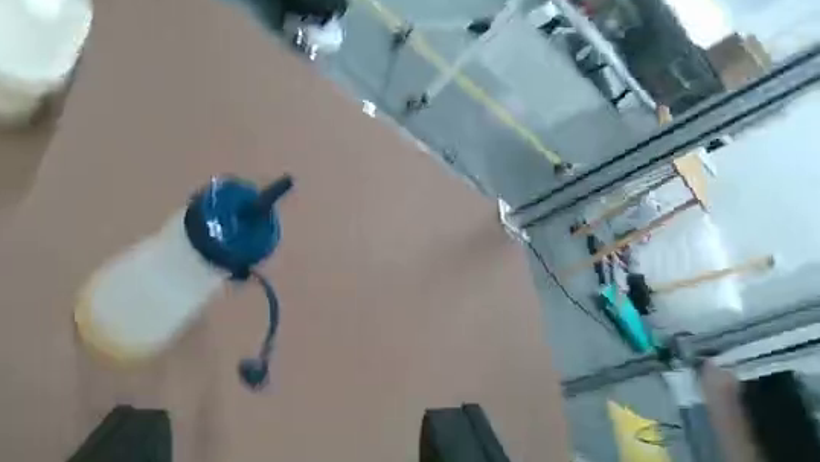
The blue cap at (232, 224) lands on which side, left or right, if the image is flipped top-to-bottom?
Left.
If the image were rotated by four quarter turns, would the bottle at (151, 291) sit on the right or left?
Left.
